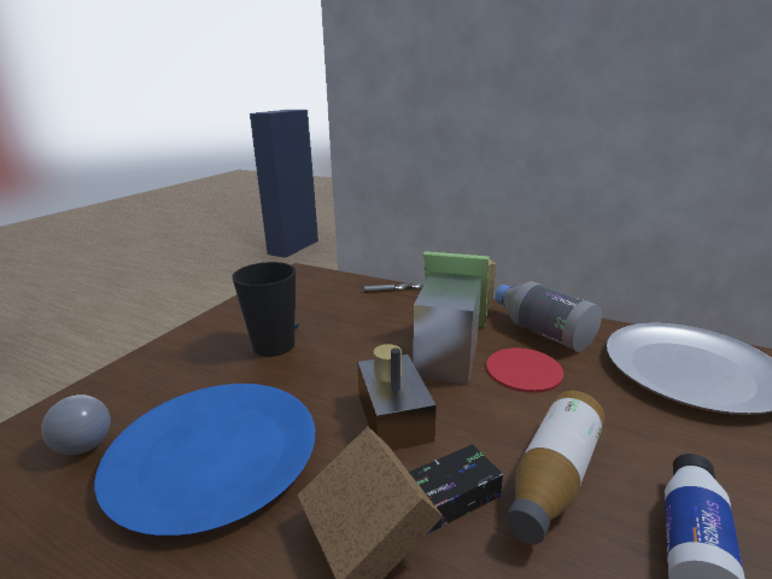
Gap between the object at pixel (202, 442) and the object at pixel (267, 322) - 3 inches
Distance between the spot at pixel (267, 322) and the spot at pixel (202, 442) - 7 inches
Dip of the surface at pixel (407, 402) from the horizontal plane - 1 deg
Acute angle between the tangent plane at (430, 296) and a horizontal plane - 0 deg
